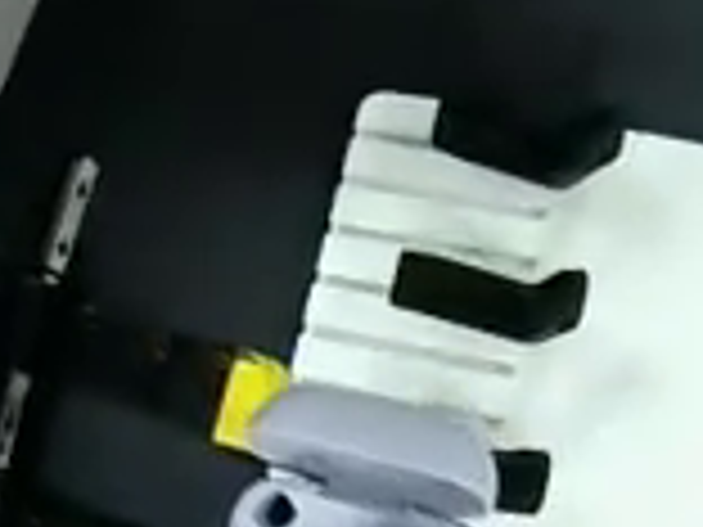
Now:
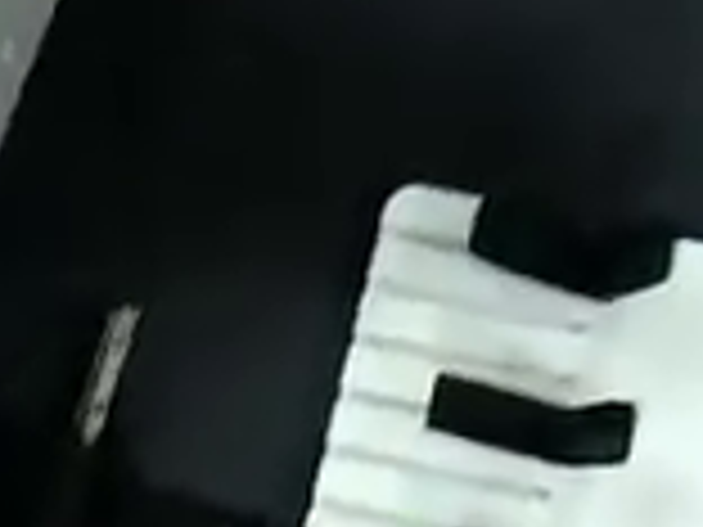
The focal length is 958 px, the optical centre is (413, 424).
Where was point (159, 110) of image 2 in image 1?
[153, 34]
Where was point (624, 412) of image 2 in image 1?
[575, 280]
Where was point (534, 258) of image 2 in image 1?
[492, 151]
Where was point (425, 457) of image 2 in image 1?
[394, 335]
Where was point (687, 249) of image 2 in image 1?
[637, 138]
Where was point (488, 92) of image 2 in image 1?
[457, 4]
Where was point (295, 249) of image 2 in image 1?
[275, 153]
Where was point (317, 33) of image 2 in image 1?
out of view
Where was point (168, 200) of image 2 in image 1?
[160, 114]
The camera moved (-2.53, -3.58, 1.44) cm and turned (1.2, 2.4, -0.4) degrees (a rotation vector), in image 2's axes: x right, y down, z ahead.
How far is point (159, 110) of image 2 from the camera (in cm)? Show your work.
In image 1: (153, 34)
Lens distortion: too large to triangulate
Depth by eye ≈ 37.3 cm
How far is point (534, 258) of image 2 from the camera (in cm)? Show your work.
In image 1: (492, 151)
Lens distortion: too large to triangulate
Depth by eye ≈ 31.2 cm
